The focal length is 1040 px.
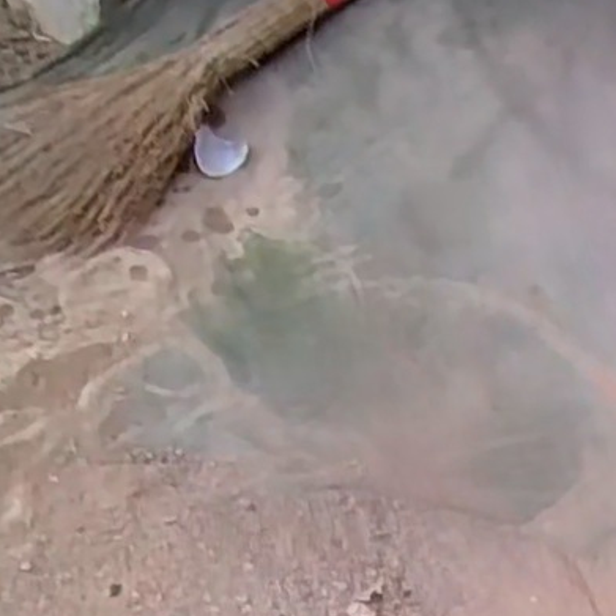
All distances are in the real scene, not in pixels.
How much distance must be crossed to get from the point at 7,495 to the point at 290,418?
231 millimetres

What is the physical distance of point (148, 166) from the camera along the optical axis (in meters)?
1.06

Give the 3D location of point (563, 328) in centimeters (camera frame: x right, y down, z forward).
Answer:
(23.3, 1.8, 93.4)

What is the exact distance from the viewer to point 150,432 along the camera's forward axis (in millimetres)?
855

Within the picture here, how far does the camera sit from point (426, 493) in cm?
82.6

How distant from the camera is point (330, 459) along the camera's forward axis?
0.85 metres

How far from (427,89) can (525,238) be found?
22.7cm

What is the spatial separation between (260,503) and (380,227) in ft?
1.11

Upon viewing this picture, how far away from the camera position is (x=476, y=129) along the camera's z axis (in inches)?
42.41

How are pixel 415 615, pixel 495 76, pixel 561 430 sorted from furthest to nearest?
pixel 495 76
pixel 561 430
pixel 415 615

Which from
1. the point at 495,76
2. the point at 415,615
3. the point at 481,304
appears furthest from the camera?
the point at 495,76

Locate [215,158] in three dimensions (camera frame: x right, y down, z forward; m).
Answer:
(-0.098, -0.159, 1.137)

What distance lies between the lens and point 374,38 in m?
1.17

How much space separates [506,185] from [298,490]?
0.40 m

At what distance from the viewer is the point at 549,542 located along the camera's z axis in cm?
78.5

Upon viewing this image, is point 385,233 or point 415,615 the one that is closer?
point 415,615

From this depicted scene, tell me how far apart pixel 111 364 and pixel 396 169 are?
1.182ft

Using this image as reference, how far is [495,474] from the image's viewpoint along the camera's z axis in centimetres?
84.3

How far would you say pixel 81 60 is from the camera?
125.0 centimetres

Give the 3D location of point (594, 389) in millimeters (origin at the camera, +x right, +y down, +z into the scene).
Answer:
(249, 71, 884)

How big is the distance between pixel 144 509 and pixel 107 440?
7.5cm

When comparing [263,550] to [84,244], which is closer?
[263,550]

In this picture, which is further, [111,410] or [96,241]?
[96,241]
